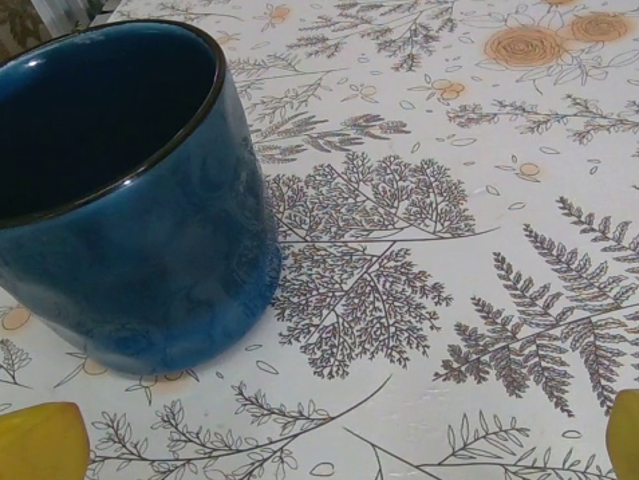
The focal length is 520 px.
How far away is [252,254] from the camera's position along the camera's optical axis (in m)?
0.165

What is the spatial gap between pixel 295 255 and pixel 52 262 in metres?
0.099

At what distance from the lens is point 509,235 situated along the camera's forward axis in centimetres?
19.4

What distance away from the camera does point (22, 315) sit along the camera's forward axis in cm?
21.2

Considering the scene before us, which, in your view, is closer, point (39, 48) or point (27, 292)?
point (27, 292)

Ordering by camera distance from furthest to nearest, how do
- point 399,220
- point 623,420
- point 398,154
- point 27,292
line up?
point 398,154, point 399,220, point 27,292, point 623,420

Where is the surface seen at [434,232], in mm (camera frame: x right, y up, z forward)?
(45, 3, 201)

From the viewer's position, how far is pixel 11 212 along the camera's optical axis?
0.164m

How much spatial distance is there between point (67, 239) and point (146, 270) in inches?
0.87

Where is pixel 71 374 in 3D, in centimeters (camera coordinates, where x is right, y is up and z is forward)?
(-8.9, -4.8, 19.0)

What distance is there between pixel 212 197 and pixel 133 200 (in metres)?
0.022

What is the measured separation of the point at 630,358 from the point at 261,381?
0.382 feet

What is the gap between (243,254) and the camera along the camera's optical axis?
0.525ft

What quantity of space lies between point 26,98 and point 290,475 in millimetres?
143

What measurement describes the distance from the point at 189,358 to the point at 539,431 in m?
0.110

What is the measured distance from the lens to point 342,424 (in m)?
0.161

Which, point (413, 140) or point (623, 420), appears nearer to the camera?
point (623, 420)

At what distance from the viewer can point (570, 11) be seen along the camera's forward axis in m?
0.281

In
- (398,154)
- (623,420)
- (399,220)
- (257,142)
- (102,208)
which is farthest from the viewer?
(257,142)

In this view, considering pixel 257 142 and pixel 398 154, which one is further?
pixel 257 142

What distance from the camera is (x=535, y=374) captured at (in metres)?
0.159

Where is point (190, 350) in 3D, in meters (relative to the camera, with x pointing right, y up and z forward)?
(-0.042, -0.036, 0.172)

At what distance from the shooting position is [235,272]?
160 millimetres
